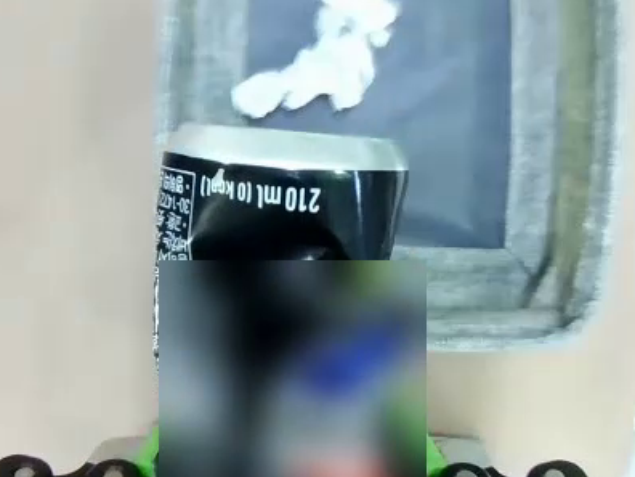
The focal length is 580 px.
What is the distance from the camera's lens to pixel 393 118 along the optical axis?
0.326 m

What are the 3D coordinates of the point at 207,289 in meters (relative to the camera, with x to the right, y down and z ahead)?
(-0.021, 0.010, 0.109)

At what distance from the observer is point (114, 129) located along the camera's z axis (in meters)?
0.321

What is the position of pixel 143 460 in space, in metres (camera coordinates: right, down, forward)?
(-0.035, 0.045, 0.109)

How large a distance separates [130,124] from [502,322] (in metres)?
0.232

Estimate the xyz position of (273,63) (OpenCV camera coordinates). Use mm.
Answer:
(-23, -98, 316)

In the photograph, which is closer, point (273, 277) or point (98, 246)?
point (273, 277)

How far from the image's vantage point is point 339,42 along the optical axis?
0.947 ft

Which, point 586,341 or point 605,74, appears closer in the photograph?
point 605,74

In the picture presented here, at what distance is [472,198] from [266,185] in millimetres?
256

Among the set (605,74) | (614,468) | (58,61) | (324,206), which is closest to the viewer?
(324,206)

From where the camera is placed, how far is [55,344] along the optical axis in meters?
0.339

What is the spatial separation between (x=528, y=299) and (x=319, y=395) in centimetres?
24.6

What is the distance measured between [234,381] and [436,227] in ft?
0.804

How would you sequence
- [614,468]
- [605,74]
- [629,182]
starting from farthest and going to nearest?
[614,468] → [629,182] → [605,74]

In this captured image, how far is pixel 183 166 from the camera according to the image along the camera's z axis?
10.4 cm

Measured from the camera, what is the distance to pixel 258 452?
0.358ft

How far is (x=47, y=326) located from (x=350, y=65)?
0.241 meters

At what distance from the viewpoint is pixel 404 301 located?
115 millimetres

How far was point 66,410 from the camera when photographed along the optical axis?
13.64 inches

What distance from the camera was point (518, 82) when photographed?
12.85 inches

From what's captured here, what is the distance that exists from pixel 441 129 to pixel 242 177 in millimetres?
249
